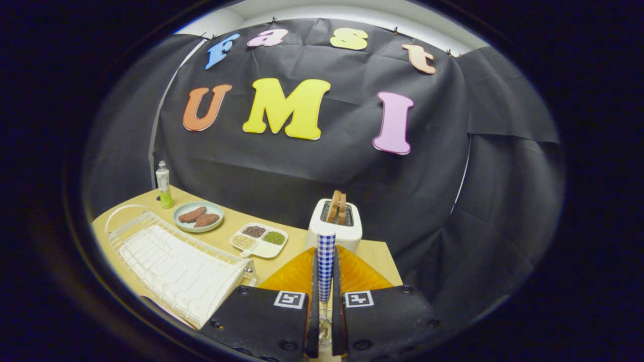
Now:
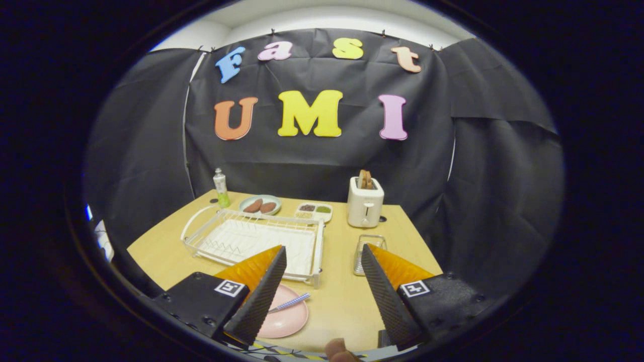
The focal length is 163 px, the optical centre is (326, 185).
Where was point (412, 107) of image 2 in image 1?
[420, 114]
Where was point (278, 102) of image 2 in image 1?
[252, 90]
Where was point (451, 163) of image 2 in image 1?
[459, 191]
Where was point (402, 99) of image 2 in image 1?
[409, 101]
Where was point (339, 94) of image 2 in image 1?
[325, 86]
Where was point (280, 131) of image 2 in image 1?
[246, 126]
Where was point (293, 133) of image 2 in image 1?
[259, 130]
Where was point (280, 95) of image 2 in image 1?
[255, 83]
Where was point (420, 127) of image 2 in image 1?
[427, 142]
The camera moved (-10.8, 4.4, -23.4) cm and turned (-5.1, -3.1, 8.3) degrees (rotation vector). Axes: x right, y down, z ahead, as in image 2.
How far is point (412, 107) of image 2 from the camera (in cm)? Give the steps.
Match in image 1: (420, 114)
Lens distortion: too large to triangulate
Depth by eye ≈ 73.5 cm
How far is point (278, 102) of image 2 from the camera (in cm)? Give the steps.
Match in image 1: (252, 90)
Lens distortion: too large to triangulate
Depth by eye ≈ 76.4 cm
